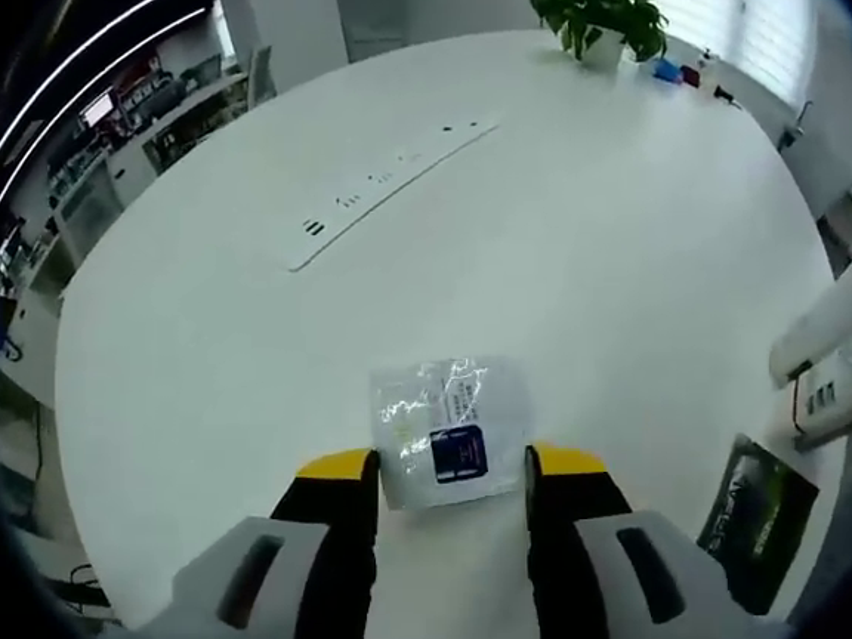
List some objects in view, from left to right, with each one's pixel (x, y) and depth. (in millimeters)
1. white plastic strip: [308, 232]; 244 mm
2. blue object: [459, 454]; 111 mm

